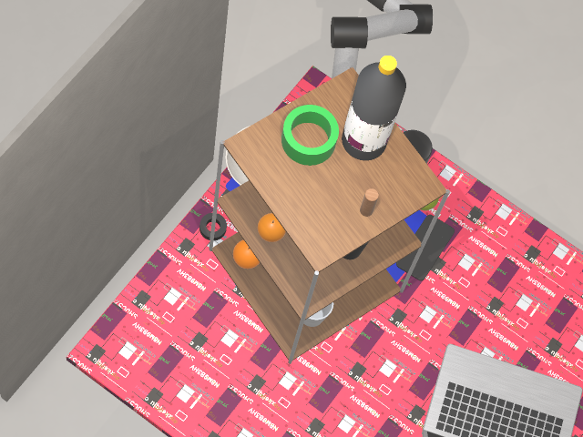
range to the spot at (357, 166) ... 2.85 meters
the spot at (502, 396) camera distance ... 3.28 meters
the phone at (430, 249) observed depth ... 3.41 meters
